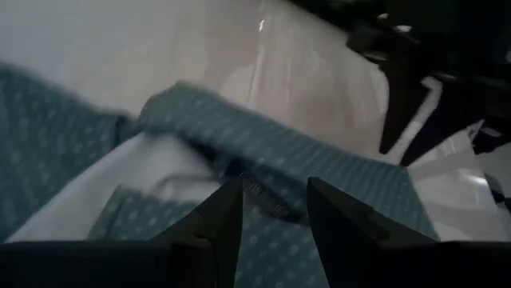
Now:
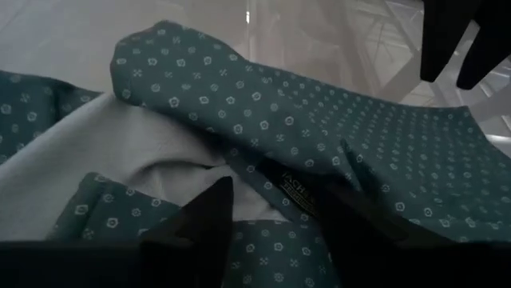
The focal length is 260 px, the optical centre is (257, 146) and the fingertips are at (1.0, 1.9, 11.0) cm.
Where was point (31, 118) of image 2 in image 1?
[103, 138]
